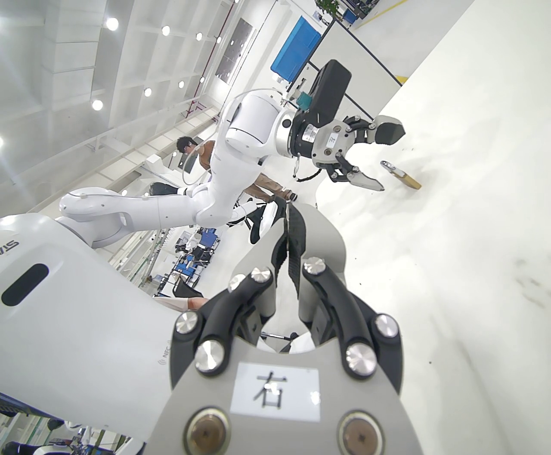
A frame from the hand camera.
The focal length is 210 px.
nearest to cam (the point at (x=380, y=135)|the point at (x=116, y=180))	point at (x=380, y=135)
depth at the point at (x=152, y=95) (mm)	4455
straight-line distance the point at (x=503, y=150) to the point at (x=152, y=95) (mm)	5938
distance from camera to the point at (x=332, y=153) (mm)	312
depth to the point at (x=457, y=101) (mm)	305
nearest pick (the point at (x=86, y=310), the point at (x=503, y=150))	point at (x=503, y=150)
